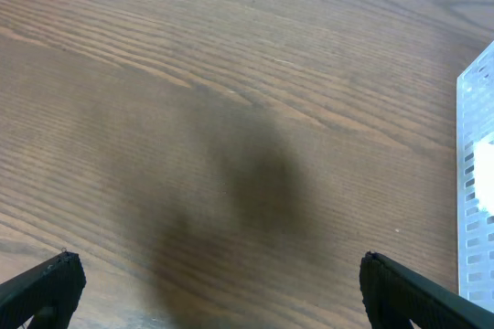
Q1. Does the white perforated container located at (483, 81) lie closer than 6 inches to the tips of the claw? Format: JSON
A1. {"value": false}

